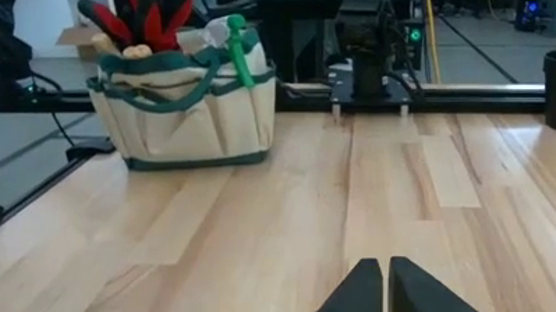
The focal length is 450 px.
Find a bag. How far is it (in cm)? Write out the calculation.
Pixel: (186, 113)
Edges: (95, 106), (273, 93)
Size in the image = √((273 - 95)² + (106 - 93)²) = 178 px
Real size ≈ 19.6 cm
Depth = focal length × real size / size in the image = 450 × 19.6 / 178 = 49.6 cm
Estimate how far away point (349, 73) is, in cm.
82.4
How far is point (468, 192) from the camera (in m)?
0.479
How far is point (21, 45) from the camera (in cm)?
72.4
